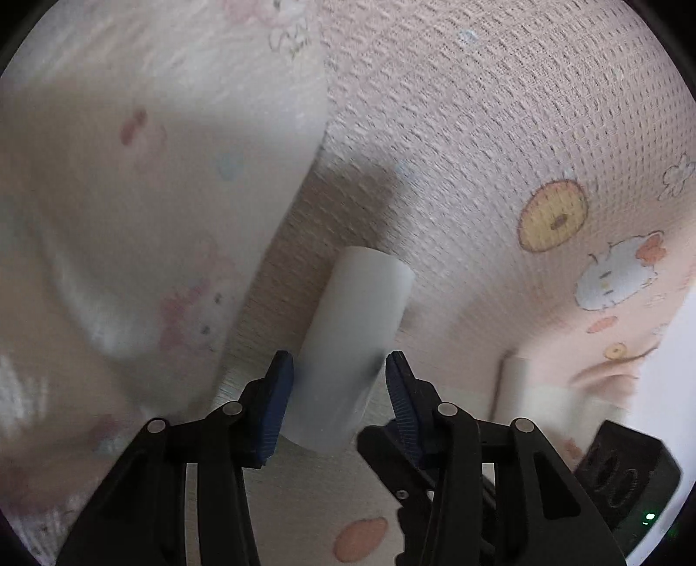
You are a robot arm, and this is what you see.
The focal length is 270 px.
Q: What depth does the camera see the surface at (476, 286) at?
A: Approximately 0.193m.
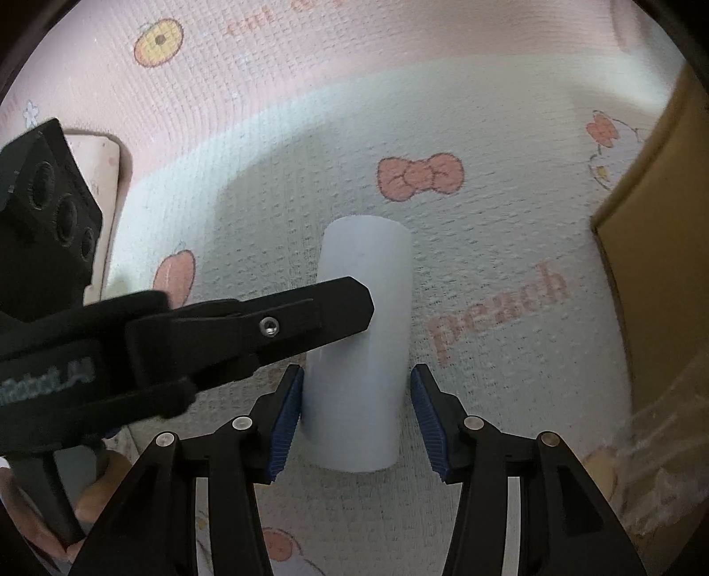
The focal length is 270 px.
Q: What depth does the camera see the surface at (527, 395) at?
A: Approximately 0.114m.
